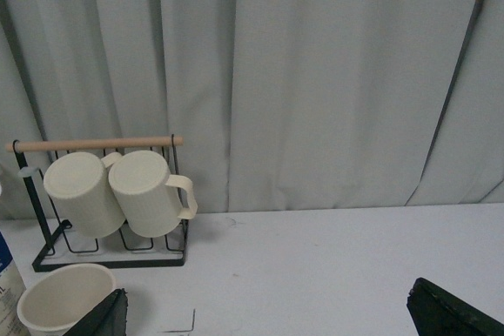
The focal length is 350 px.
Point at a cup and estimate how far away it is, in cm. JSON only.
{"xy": [64, 298], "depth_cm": 39.7}
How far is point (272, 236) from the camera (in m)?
0.58
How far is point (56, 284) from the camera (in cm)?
38.5
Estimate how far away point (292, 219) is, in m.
0.63
